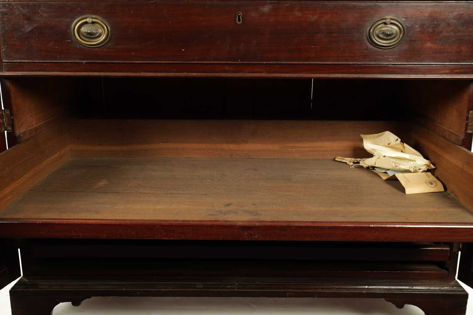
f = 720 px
Prompt: How far does the camera sit from pixel column 71, row 126?
[1] 4.7 metres [2] 3.1 metres [3] 2.0 metres
Response: 3

Prompt: In this picture, how far from the camera is the brass ring handle seen at column 90, row 31?
[1] 2.8 metres [2] 1.6 metres
Response: 2

Prompt: What's the range from the camera to the lower drawer front seen at column 236, row 259?
[1] 0.4 metres [2] 0.6 metres [3] 1.7 metres [4] 1.0 metres
Response: 3

Prompt: Please report the distance between the lens and pixel column 58, row 28.
[1] 1.6 metres [2] 2.7 metres
Response: 1

Prompt: How far back from the lens is the crumpled paper?
[1] 1.8 metres [2] 1.0 metres
Response: 1

